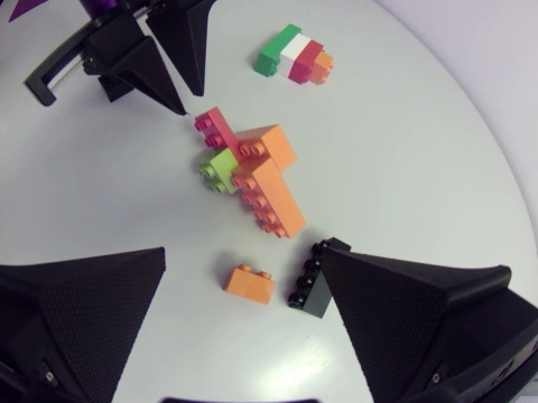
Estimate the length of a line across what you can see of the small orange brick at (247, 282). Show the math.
True span ≈ 3.3 cm
Opposite edges: (228, 276), (272, 291)
Span in pixels = √((272 - 228)² + (291 - 276)²) = 46 px
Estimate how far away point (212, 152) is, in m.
0.237
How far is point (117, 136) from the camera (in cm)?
22.9
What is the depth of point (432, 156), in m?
0.289
